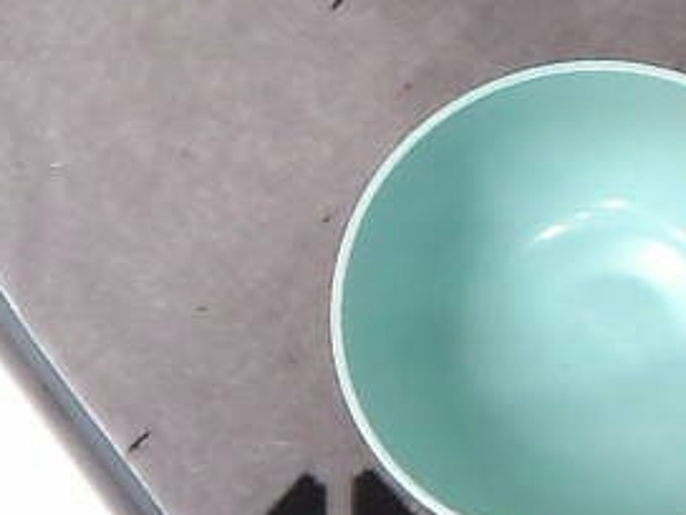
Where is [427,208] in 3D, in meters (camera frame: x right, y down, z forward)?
(0.023, -0.013, 0.307)

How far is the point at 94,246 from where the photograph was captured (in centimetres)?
38.6

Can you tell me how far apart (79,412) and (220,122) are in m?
0.107

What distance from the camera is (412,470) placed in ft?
0.873

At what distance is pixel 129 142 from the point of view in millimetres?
393

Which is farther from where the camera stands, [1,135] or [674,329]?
[1,135]

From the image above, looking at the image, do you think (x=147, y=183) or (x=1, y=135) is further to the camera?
(x=1, y=135)

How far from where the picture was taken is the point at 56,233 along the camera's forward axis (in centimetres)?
39.2

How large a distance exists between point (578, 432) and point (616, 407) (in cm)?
1.2

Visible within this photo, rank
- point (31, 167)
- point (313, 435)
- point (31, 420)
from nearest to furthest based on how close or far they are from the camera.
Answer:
1. point (313, 435)
2. point (31, 420)
3. point (31, 167)

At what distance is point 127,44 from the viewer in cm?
40.7

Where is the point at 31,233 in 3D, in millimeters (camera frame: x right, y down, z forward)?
(-109, -8, 396)

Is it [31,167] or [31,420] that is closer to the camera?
[31,420]

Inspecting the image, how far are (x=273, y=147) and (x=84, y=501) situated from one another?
0.128 meters

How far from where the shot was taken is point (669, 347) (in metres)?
0.310

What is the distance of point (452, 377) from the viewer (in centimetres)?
31.4

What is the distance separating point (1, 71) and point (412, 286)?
0.201 m

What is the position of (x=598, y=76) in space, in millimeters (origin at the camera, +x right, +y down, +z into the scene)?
(64, -45, 283)

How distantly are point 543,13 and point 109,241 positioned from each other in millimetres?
161

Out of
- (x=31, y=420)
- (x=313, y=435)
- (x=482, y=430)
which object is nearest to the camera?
(x=482, y=430)

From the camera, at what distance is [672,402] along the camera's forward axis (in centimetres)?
30.1

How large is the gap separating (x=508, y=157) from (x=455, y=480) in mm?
88

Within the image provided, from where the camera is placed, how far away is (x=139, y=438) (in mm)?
357
